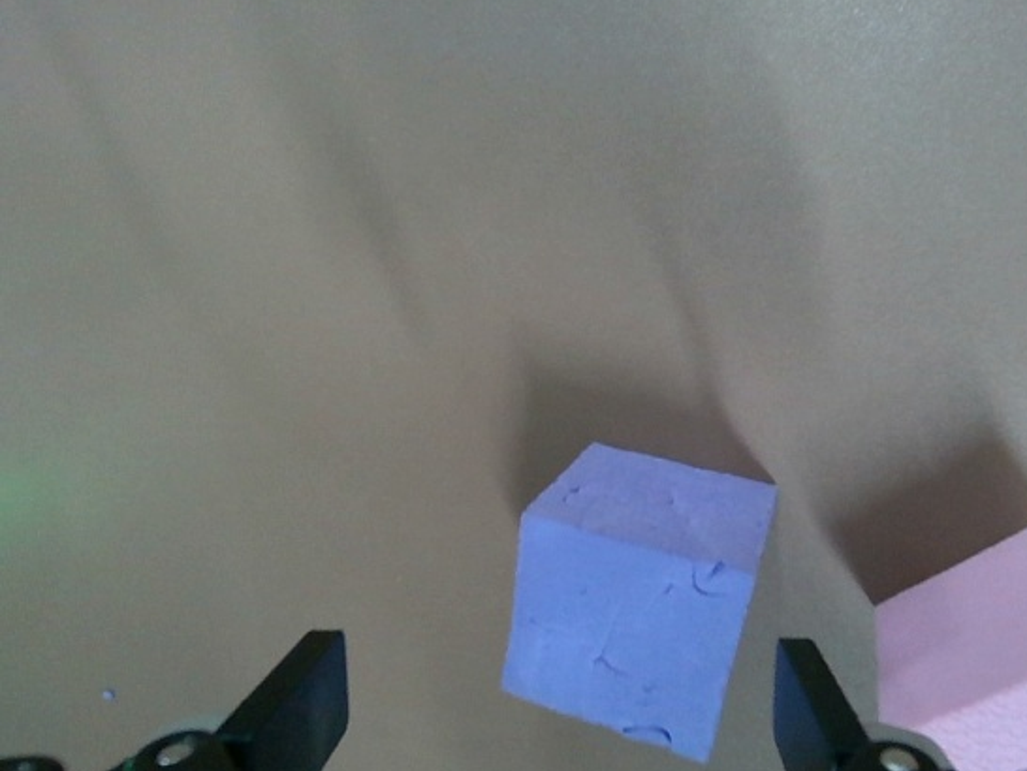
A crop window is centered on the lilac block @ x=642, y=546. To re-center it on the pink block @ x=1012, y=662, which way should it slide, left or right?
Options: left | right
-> right
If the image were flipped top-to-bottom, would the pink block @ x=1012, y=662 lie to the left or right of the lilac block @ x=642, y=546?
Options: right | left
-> right
